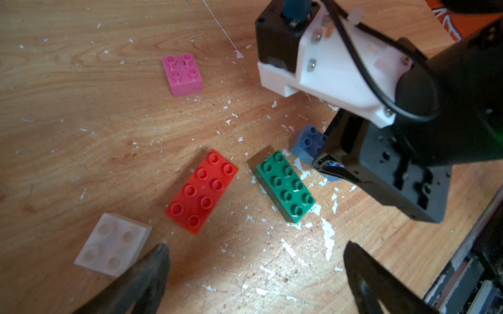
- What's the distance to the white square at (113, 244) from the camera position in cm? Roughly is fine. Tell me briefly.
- Looks like 12 cm.
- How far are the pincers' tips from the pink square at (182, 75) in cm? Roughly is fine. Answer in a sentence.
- I estimate 17 cm.
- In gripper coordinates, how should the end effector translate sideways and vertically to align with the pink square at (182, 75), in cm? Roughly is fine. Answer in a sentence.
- Go 7 cm left and 7 cm up.
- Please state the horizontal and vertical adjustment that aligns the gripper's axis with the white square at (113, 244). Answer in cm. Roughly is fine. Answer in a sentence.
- Move 10 cm left and 2 cm down.
